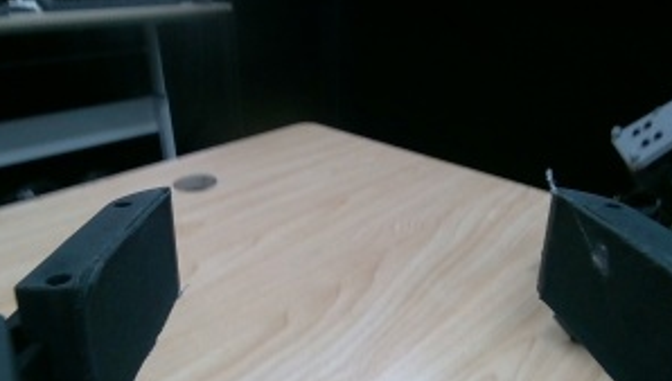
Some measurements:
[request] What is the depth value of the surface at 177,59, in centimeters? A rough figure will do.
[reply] It's about 216cm away.
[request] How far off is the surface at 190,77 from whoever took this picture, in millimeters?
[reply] Maybe 2235mm.
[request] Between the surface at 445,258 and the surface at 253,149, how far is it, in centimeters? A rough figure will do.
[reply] Somewhere around 33cm.
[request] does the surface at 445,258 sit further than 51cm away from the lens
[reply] no
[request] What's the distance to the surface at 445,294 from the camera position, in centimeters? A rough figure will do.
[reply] 36cm.
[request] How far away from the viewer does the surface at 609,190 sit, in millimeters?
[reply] I'd estimate 1127mm.
